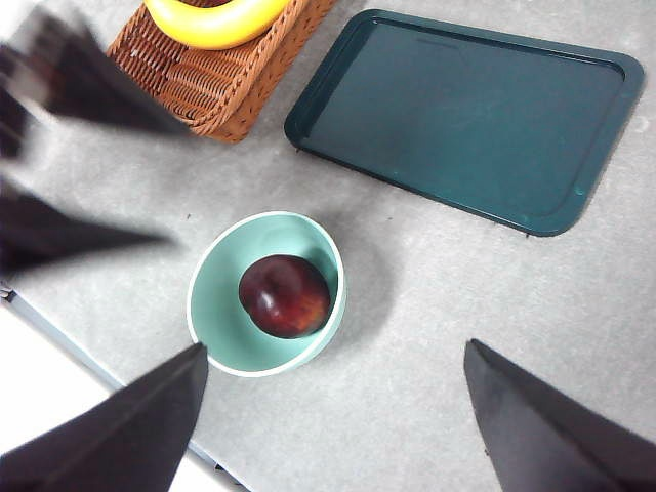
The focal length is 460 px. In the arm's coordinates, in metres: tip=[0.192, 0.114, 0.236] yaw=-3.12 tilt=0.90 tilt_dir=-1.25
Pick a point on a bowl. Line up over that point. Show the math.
Bowl: pixel (221, 328)
Going straight down, the gripper lands at: (449, 433)
Offset right in the image ≈ -0.147 m
Offset up in the image ≈ 0.068 m
Image right, in the arm's axes = (cos(yaw), sin(yaw)) = (cos(-3.12), sin(-3.12)) = (-1.000, -0.022)
Image up, in the arm's axes = (-sin(yaw), cos(yaw)) = (0.022, -1.000)
Move = offset right · image right + offset up · image up = -0.147 · (-1.000, -0.022) + 0.068 · (0.022, -1.000) = (0.148, -0.065) m
New position = tip + move = (0.192, 0.114) + (0.148, -0.065) = (0.340, 0.049) m
Length of the move = √(0.148² + (-0.065)²) = 0.162 m
Lined up to begin with (within 0.02 m)? 0.162 ≥ 0.02, so no
